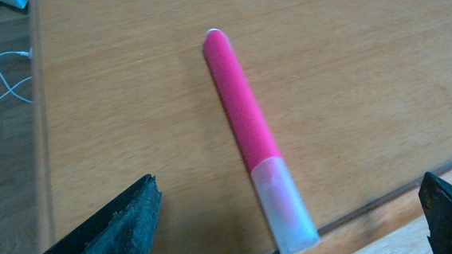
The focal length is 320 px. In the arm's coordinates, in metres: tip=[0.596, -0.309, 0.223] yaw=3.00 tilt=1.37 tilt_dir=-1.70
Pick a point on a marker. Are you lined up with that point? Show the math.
Marker: pixel (291, 248)
Where the gripper would land if lowered vertically: (279, 229)
Offset right in the picture ≈ 0.004 m
Offset up in the picture ≈ -0.007 m
Picture right, in the arm's axes = (cos(yaw), sin(yaw)) = (cos(3.00), sin(3.00)) = (-0.990, 0.141)
Picture up, in the arm's axes = (-sin(yaw), cos(yaw)) = (-0.141, -0.990)
Move = offset right · picture right + offset up · picture up = 0.004 · (-0.990, 0.141) + (-0.007) · (-0.141, -0.990) = (-0.003, 0.007) m
New position = tip + move = (0.596, -0.309) + (-0.003, 0.007) = (0.593, -0.302) m
Length of the move = √((-0.003)² + 0.007²) = 0.008 m
Lined up (within 0.02 m)? 0.008 < 0.02, so yes
